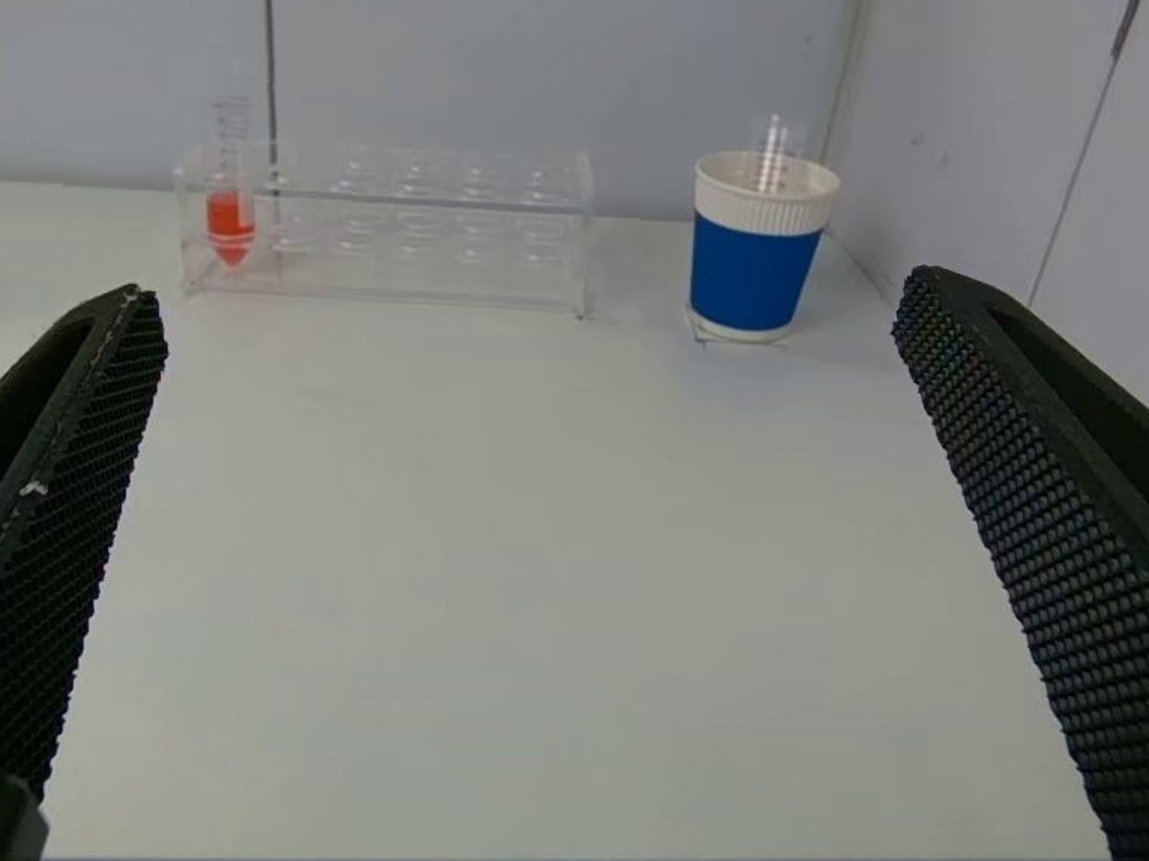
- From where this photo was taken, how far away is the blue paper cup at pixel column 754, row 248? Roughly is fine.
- 513 millimetres.
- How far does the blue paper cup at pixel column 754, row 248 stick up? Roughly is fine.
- 90 millimetres.
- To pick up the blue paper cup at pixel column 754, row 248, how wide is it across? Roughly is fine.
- 65 millimetres.
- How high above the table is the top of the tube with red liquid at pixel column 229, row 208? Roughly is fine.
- 79 millimetres.
